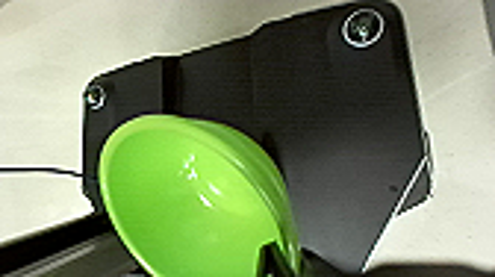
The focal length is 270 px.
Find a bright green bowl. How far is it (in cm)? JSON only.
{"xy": [184, 198], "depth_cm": 18.4}
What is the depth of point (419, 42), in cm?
60.5
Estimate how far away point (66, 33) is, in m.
1.020
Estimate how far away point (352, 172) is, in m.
0.382
